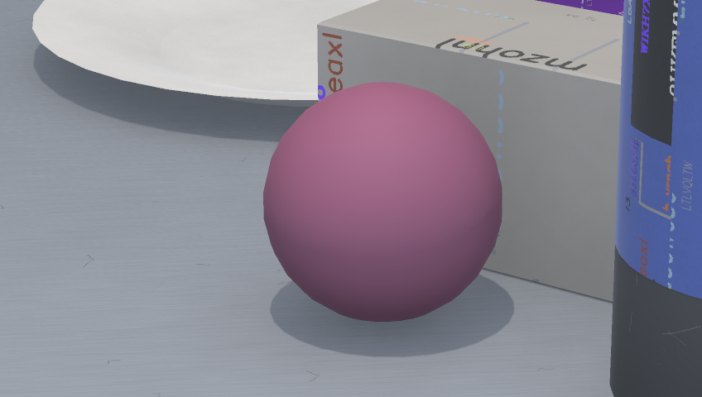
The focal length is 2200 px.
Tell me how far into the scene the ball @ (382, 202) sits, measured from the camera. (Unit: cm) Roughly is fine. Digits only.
58
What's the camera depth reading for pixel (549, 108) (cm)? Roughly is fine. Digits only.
62
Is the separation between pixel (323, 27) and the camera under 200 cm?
Yes.
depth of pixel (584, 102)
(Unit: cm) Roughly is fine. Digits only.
61
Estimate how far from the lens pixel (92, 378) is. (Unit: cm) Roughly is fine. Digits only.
58
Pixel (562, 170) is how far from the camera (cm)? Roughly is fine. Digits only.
63
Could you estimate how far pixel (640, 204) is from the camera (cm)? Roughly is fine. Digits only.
54
